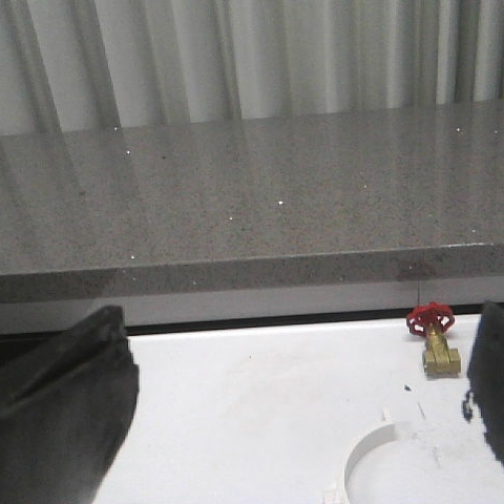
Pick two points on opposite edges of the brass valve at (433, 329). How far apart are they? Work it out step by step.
True size ≈ 7.2 cm
Edge pixels: (426, 305), (447, 374)
Size in pixels = √((447 − 426)² + (374 − 305)²) = 72 px
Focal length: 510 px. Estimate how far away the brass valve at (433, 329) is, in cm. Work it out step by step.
Distance = focal length × true size ÷ size in pixels = 510 × 7.2 ÷ 72 = 51.0 cm
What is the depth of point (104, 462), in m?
0.098
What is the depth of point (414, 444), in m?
0.447
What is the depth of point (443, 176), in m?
0.739
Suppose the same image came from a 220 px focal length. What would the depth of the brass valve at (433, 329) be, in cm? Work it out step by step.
Distance = focal length × true size ÷ size in pixels = 220 × 7.2 ÷ 72 = 22.0 cm
